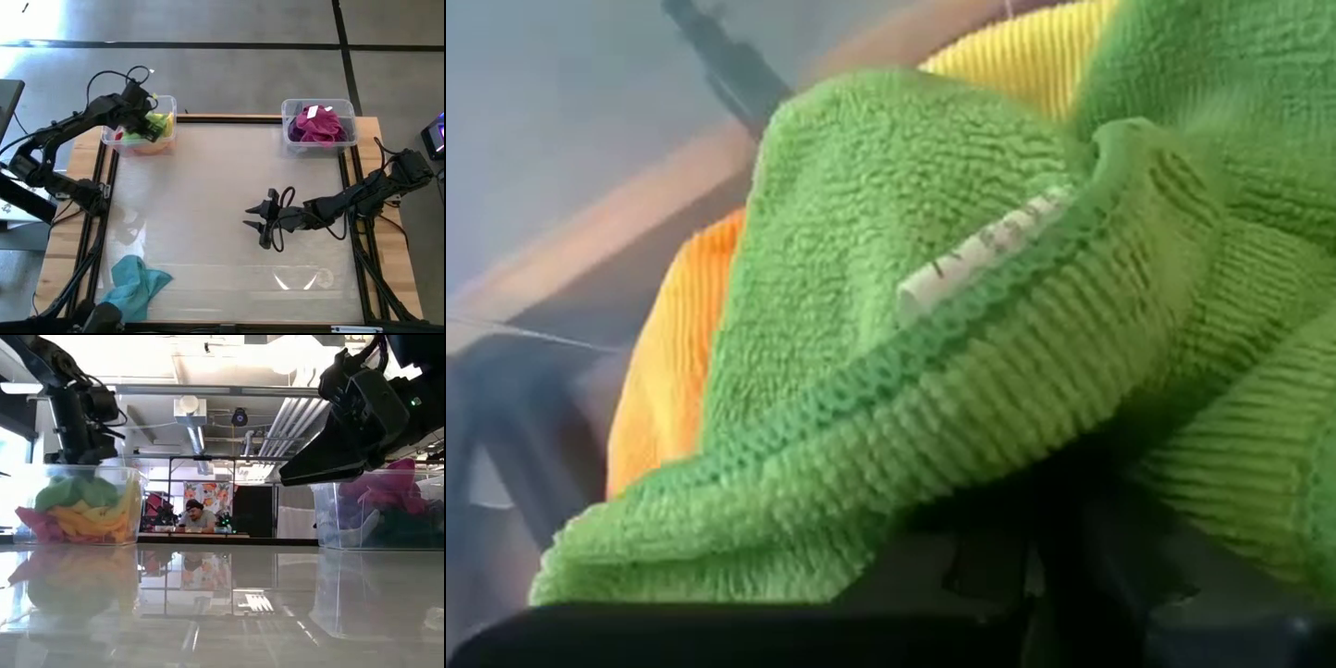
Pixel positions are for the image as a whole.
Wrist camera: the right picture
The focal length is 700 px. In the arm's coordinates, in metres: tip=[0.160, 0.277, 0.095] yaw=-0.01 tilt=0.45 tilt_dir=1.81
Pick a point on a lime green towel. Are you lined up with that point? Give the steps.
Lime green towel: at (1098, 321)
Spot straight below the gripper: (1048, 435)
Gap right in the image ≈ 0.009 m
Gap up in the image ≈ 0.019 m
Image right, in the arm's axes = (cos(yaw), sin(yaw)) = (cos(-0.01), sin(-0.01)) = (1.000, -0.010)
Image up, in the arm's axes = (-sin(yaw), cos(yaw)) = (0.010, 1.000)
Move = gap right * image right + gap up * image up = 0.009 * (1.000, -0.010) + 0.019 * (0.010, 1.000) = (0.009, 0.019) m
Goal = tip + move = (0.160, 0.277) + (0.009, 0.019) = (0.169, 0.296) m
Length of the move = sqrt(0.009^2 + 0.019^2) = 0.021 m
Lined up (within 0.02 m)? 0.021 >= 0.02, so no
